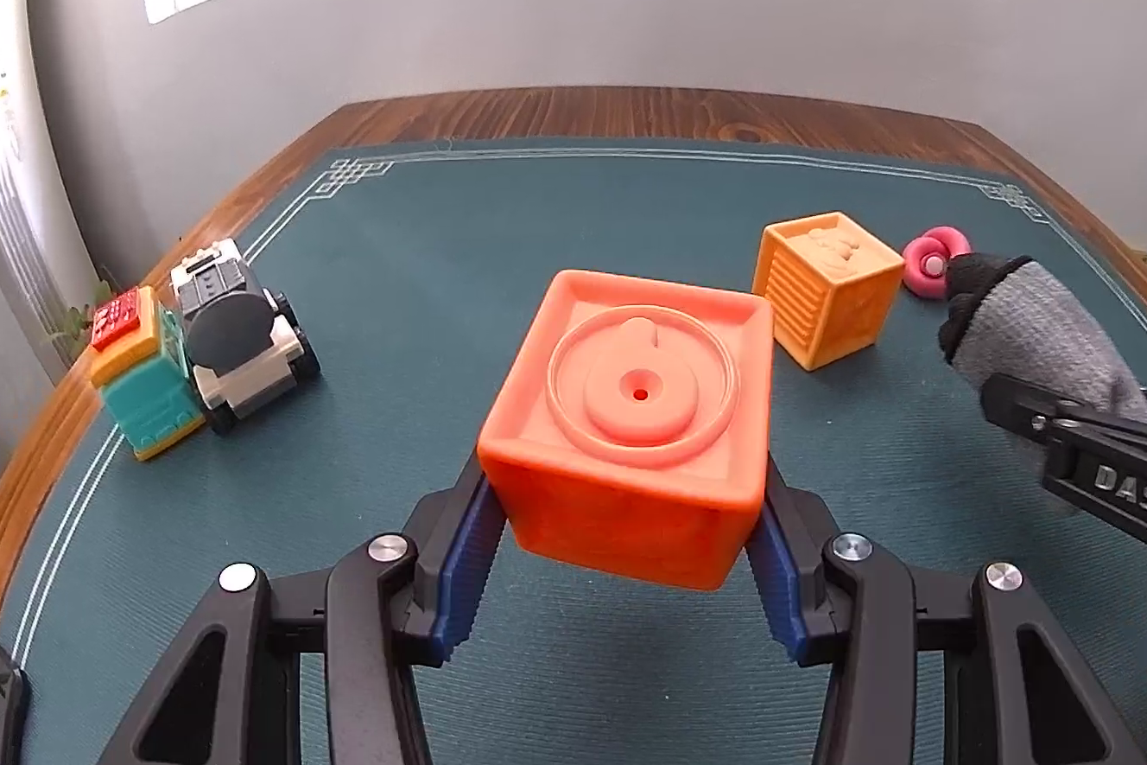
The width across the orange-red embossed toy cube at pixel (624, 445) works out to 5.1 centimetres.
